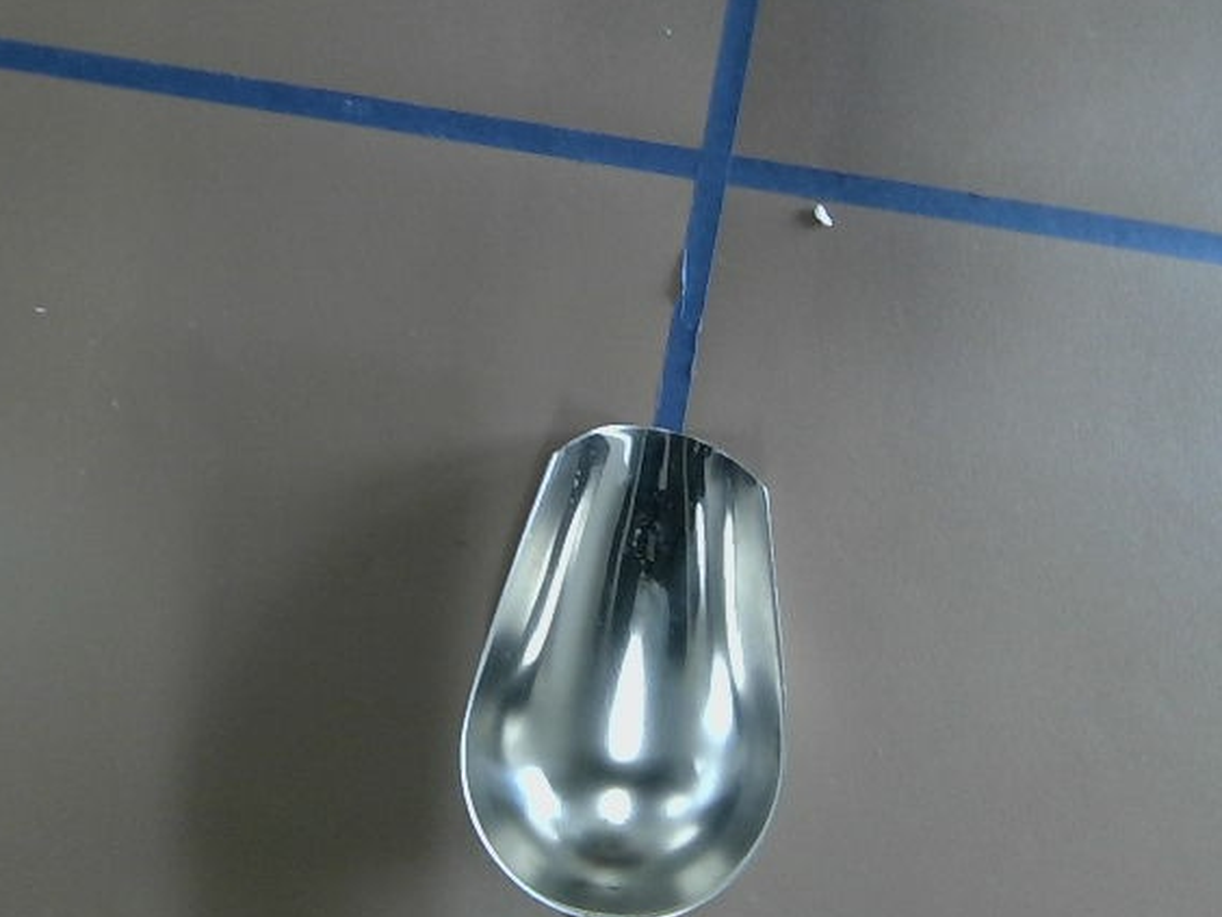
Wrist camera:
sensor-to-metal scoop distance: 312 millimeters
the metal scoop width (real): 95 millimeters
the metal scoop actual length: 149 millimeters
